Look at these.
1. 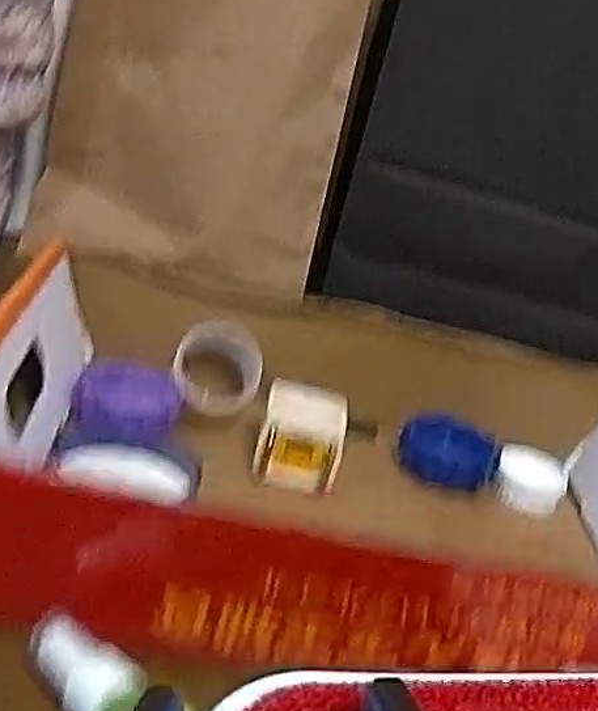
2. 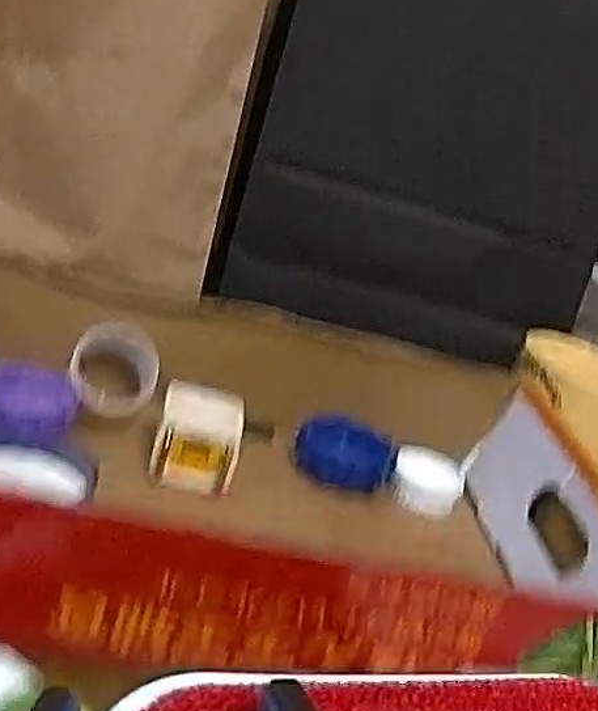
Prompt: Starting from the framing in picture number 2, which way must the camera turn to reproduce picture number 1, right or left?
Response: left

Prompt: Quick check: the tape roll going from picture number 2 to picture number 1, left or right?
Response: right

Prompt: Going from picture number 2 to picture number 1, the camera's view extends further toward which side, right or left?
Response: left

